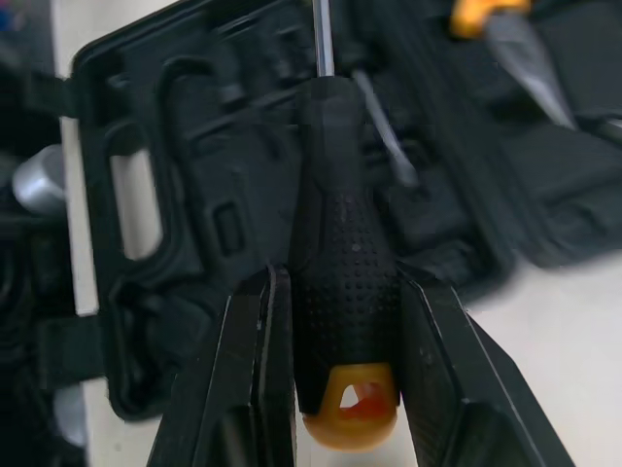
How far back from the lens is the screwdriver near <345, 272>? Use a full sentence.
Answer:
From the viewpoint of this photo, the screwdriver near <345, 272> is 8 cm away.
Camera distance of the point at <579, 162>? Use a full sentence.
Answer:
The z-distance from the camera to the point at <579, 162> is 15 cm.
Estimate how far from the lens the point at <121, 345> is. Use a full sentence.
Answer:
From where the picture was taken, the point at <121, 345> is about 17 cm away.
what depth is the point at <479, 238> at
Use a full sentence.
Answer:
The scene depth at the point at <479, 238> is 15 cm.
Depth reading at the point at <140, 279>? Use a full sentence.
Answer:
Along the camera's viewing axis, the point at <140, 279> is 18 cm out.
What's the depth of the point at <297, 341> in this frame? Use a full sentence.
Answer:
The point at <297, 341> lies at roughly 8 cm from the camera.
